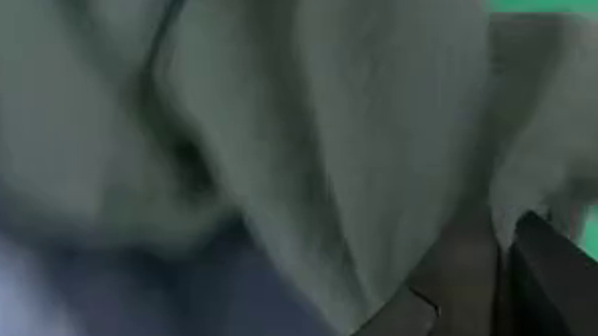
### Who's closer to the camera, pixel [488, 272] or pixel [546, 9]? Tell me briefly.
Pretty sure it's pixel [488, 272].

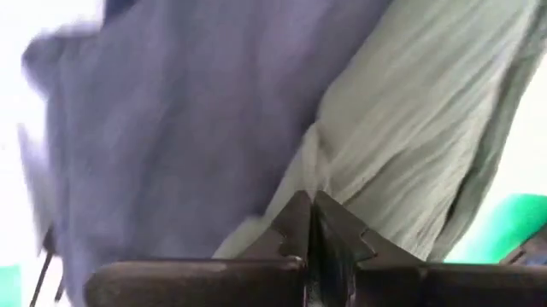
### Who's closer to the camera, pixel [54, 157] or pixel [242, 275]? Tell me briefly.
Pretty sure it's pixel [242, 275].

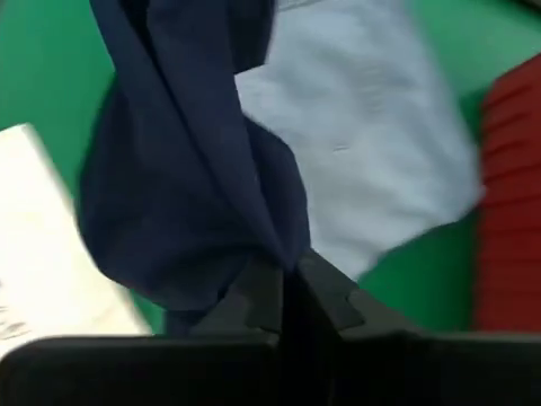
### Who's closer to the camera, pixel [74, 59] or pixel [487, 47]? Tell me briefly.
Pretty sure it's pixel [74, 59].

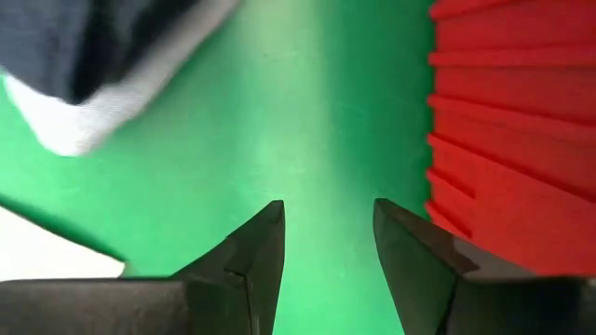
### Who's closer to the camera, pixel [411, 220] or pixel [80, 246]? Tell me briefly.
Pretty sure it's pixel [411, 220].

